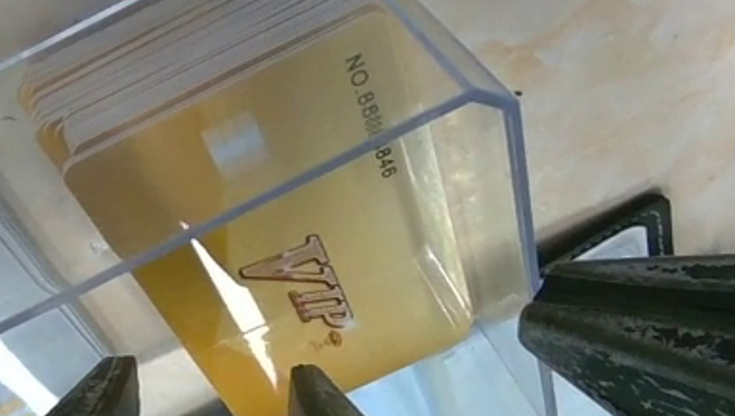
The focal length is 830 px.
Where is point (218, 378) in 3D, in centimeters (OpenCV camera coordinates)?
(-3.0, 3.4, 16.0)

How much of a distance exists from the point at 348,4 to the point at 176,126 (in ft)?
0.102

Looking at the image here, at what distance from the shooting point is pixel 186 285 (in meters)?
0.141

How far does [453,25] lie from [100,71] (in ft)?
0.243

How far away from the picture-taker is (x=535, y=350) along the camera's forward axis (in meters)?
0.126

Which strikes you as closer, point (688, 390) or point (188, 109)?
point (688, 390)

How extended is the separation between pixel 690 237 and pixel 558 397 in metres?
0.070

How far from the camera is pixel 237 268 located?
143 mm

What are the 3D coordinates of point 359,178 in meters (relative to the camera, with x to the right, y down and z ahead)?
(-0.002, -0.005, 0.135)

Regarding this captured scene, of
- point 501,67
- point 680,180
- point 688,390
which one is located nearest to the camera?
point 688,390

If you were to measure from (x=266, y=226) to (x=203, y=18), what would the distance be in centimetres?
3.5

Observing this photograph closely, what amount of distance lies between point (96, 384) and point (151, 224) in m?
0.026

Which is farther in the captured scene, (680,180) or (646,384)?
(680,180)

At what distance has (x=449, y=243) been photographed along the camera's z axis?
0.485 feet

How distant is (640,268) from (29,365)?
0.133 m

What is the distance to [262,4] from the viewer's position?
132 mm

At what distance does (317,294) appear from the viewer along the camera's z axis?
0.152 m

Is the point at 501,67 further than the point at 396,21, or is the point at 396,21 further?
the point at 501,67

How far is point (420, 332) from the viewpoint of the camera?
163mm

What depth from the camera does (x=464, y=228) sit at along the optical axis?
0.477ft

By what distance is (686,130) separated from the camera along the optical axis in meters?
0.221

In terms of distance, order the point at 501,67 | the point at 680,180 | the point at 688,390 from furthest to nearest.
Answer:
the point at 680,180
the point at 501,67
the point at 688,390

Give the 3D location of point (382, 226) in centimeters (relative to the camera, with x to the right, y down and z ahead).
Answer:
(0.2, 0.3, 14.3)
